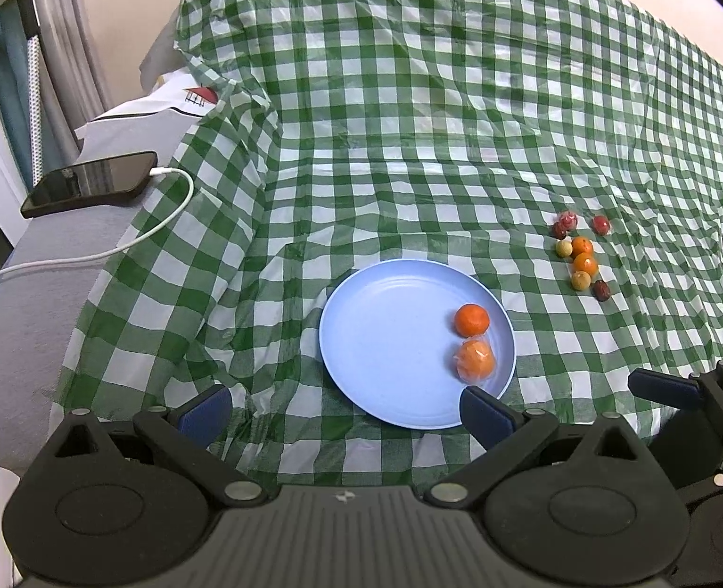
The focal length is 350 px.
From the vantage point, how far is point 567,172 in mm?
567

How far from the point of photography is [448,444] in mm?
291

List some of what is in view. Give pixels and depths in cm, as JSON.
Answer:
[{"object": "checked cloth", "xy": [406, 153], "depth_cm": 59.5}, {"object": "blue plate", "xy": [382, 347], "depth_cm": 35.0}]

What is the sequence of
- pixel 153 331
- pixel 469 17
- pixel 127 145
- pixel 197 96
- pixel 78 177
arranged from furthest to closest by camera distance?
pixel 469 17 → pixel 197 96 → pixel 127 145 → pixel 78 177 → pixel 153 331

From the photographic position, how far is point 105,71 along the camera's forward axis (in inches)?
24.66

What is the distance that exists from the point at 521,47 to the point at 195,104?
1.993 feet

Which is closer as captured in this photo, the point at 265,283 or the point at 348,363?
the point at 348,363

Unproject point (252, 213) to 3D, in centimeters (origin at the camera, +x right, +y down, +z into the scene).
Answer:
(-14.5, -10.8, 44.6)

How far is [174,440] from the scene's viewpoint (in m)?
0.072

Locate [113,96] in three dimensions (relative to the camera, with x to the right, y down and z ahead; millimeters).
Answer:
(-692, -568, 689)

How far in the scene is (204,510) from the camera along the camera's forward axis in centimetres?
4.9

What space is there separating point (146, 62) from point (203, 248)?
58.3cm

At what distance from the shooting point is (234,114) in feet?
1.449

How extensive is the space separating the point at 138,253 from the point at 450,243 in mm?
361

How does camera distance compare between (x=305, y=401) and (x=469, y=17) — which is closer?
(x=305, y=401)

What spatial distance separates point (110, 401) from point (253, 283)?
0.232m

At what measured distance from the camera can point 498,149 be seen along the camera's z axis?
596 mm

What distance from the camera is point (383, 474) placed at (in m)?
0.270
